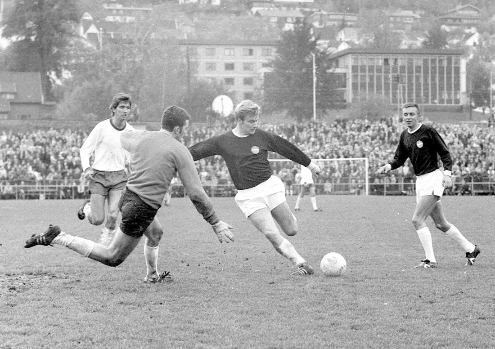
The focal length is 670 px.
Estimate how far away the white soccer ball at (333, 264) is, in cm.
777.7
